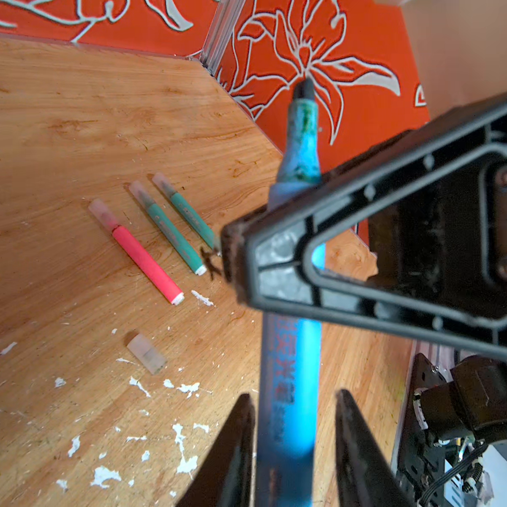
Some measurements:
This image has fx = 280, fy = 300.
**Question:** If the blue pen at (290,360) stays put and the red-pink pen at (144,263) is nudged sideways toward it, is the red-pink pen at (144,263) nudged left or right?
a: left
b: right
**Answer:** b: right

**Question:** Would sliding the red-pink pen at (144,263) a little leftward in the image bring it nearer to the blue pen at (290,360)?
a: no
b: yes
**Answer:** a: no

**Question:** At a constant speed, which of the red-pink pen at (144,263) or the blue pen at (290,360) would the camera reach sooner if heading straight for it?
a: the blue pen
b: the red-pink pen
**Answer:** a: the blue pen

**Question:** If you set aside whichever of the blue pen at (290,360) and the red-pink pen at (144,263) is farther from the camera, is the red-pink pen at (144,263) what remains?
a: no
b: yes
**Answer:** a: no

